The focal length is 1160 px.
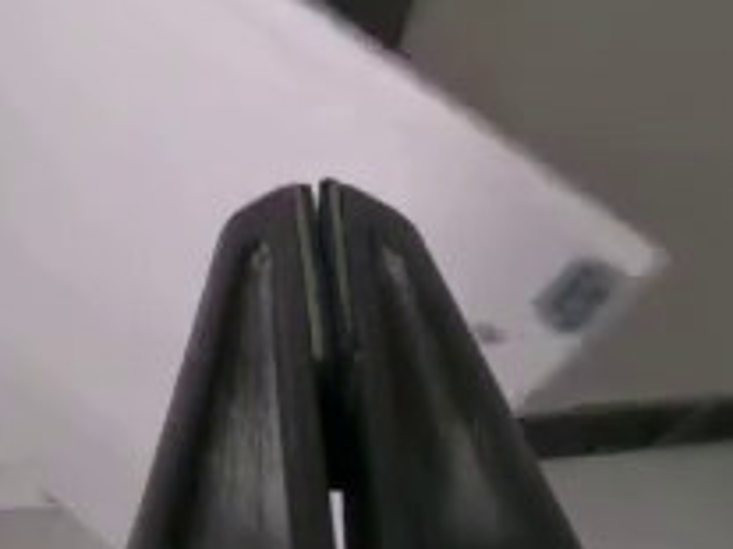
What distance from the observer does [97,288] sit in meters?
0.52

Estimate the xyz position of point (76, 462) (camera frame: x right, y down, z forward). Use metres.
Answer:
(-0.202, 0.130, 0.788)

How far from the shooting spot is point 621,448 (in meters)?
1.24

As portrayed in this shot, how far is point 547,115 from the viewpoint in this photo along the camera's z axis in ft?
1.92

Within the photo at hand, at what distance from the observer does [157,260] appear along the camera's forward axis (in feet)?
1.50

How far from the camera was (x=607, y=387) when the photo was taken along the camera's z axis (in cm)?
100.7

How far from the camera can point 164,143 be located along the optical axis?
1.274 feet

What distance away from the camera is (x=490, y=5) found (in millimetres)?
500

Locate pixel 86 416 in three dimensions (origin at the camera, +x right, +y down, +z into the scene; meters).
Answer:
(-0.171, 0.086, 0.693)

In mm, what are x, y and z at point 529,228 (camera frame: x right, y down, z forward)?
(41, -12, 306)

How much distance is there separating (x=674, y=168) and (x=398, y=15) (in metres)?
0.23

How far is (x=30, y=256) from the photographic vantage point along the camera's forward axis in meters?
0.55

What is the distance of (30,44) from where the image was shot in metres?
0.40
